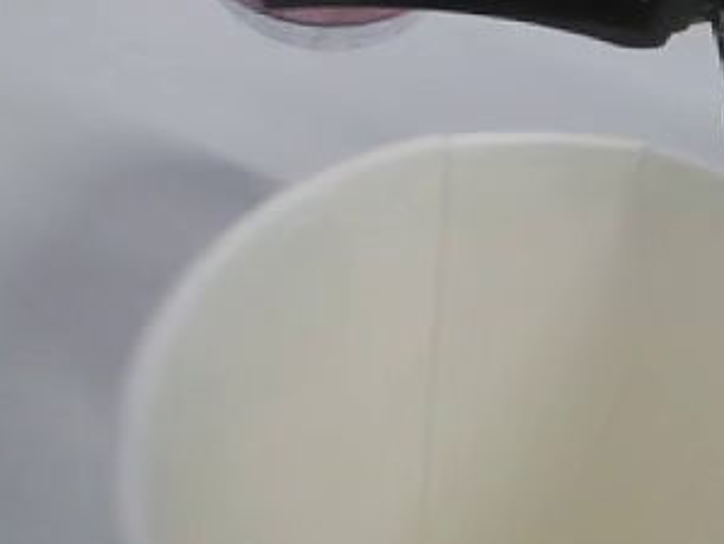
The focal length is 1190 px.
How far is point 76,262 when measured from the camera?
1.018 ft

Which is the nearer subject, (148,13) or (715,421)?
(715,421)

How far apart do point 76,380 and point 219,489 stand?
0.562 feet

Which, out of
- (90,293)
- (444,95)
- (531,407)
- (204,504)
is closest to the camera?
(204,504)

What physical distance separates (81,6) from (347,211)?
0.377m

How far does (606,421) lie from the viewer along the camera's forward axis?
0.428ft

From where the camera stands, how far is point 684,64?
48.9cm

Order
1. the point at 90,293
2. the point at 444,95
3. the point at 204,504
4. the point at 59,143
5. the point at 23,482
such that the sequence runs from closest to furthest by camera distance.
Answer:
1. the point at 204,504
2. the point at 23,482
3. the point at 90,293
4. the point at 59,143
5. the point at 444,95

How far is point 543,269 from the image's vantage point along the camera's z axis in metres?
0.123

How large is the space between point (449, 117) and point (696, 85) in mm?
120

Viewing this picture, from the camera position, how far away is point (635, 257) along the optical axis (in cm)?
12.0

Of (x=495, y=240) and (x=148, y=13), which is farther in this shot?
(x=148, y=13)

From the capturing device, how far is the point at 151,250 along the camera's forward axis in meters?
0.319

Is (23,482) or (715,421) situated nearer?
(715,421)

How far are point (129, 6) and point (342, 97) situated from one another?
104 millimetres

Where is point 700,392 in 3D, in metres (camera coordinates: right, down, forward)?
(0.035, 0.013, 0.121)

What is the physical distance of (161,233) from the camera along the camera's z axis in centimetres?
32.6

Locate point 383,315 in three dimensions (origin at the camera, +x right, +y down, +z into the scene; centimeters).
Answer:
(0.2, 0.4, 11.9)

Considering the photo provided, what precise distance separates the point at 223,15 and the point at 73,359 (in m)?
0.227

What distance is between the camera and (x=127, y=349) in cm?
28.1

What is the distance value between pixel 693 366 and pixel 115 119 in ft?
0.949

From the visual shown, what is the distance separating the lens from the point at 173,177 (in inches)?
13.90

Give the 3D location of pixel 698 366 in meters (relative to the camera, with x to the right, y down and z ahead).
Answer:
(0.035, 0.010, 0.120)
